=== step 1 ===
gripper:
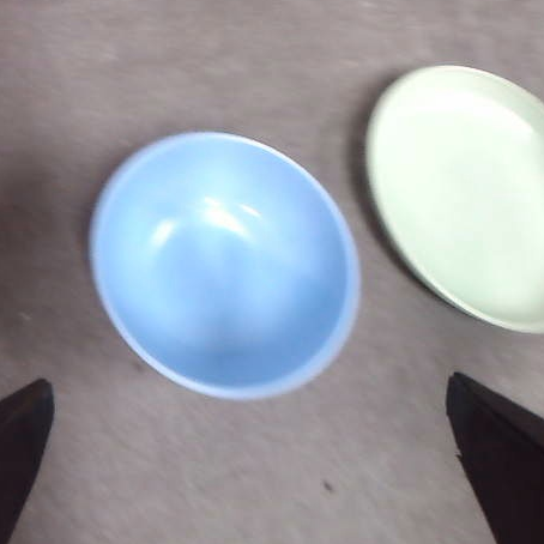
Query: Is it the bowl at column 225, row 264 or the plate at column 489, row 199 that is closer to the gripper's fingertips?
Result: bowl
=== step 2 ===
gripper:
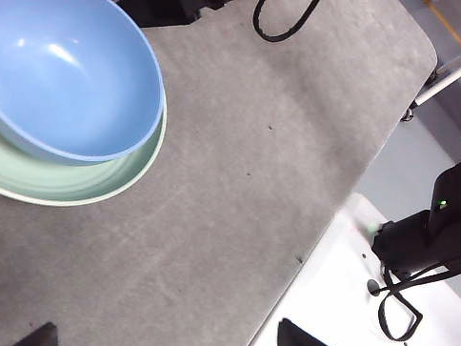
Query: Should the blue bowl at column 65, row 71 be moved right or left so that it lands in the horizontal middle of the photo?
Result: right
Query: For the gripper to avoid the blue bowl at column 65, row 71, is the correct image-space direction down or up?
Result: down
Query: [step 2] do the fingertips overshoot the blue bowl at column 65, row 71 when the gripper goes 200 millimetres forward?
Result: no
